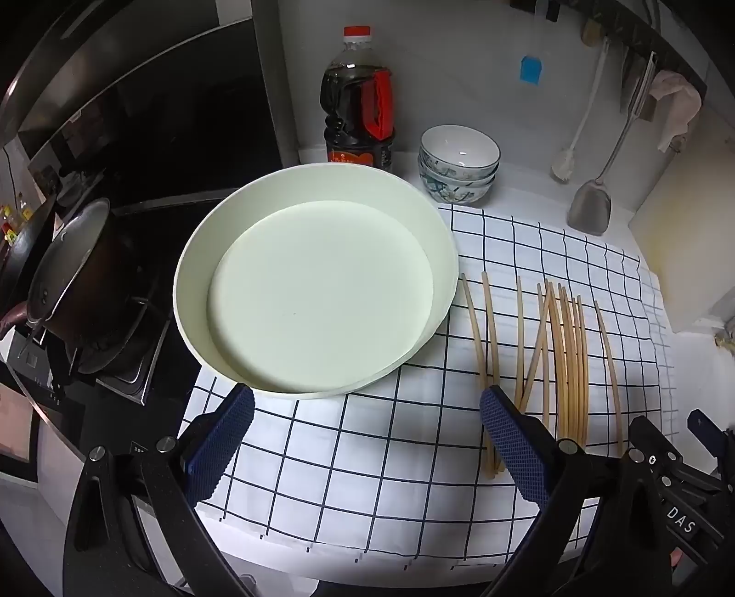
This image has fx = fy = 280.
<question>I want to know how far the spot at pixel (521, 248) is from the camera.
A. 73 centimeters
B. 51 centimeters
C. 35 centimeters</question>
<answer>C. 35 centimeters</answer>
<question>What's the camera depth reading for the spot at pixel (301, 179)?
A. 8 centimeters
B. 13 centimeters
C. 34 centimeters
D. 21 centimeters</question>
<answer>C. 34 centimeters</answer>
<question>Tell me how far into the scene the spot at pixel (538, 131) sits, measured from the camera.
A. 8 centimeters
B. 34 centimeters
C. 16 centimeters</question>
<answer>B. 34 centimeters</answer>
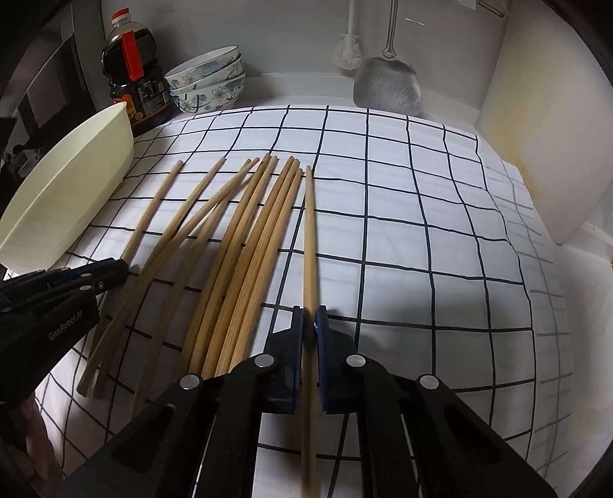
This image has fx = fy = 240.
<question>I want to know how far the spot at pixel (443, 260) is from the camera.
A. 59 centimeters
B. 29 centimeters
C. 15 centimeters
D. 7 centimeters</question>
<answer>C. 15 centimeters</answer>
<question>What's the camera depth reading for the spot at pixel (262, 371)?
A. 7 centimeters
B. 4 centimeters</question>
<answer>A. 7 centimeters</answer>
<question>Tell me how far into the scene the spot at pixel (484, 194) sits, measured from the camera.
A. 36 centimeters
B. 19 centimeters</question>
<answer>B. 19 centimeters</answer>
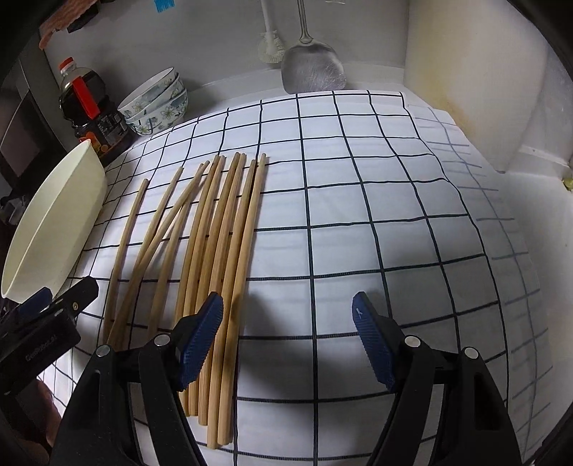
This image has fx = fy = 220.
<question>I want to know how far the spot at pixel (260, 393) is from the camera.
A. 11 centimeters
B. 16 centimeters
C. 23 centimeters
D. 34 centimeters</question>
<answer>A. 11 centimeters</answer>
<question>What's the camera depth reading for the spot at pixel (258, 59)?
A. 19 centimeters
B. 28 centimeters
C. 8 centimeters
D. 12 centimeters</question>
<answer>B. 28 centimeters</answer>
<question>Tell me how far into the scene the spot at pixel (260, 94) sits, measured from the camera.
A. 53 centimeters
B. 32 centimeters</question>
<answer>B. 32 centimeters</answer>
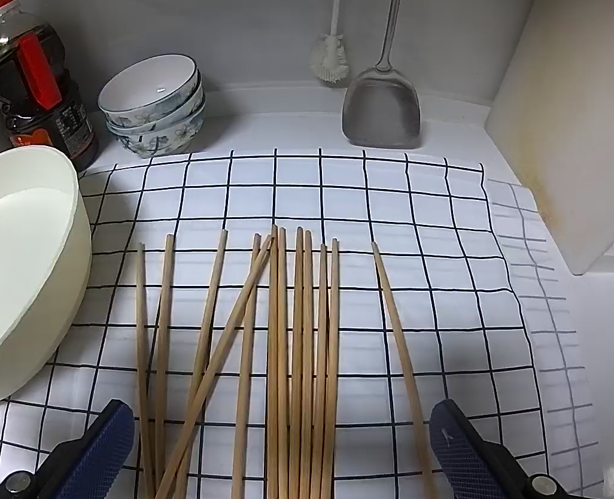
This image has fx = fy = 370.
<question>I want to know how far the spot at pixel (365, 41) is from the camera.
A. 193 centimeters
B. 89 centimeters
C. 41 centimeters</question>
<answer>C. 41 centimeters</answer>
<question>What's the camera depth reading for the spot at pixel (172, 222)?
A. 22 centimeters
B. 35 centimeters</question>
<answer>B. 35 centimeters</answer>
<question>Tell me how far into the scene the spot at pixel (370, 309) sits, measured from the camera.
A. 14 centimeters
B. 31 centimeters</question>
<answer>B. 31 centimeters</answer>
